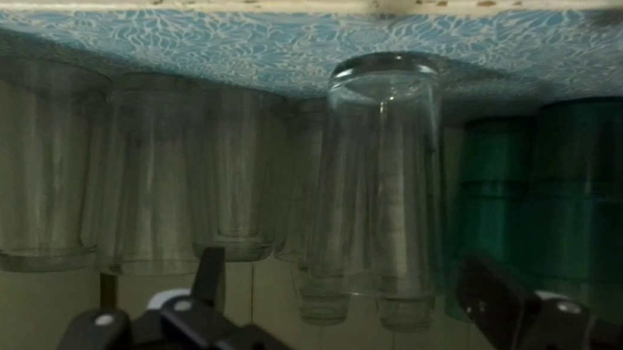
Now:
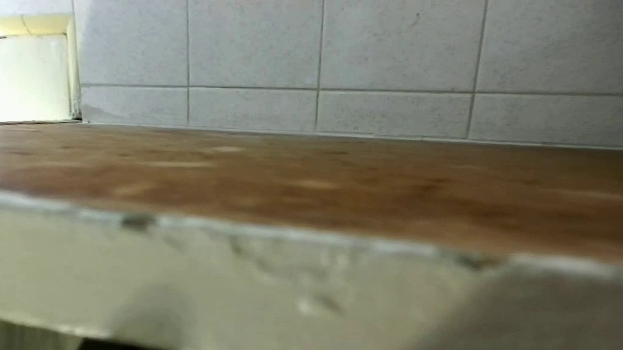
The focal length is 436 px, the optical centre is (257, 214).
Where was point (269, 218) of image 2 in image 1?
out of view
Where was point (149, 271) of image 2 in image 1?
out of view
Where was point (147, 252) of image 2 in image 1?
out of view
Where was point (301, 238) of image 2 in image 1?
out of view
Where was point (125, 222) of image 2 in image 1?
out of view
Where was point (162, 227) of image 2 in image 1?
out of view
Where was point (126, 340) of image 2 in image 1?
on the gripper
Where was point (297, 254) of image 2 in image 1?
out of view
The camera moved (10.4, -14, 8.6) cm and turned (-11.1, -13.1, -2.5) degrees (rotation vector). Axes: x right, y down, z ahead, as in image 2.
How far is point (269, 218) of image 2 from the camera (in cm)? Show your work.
In image 1: out of view, so can't triangulate
Estimated depth ≈ 6.2 cm
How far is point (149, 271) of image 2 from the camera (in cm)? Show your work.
In image 1: out of view, so can't triangulate
Estimated depth ≈ 6.3 cm
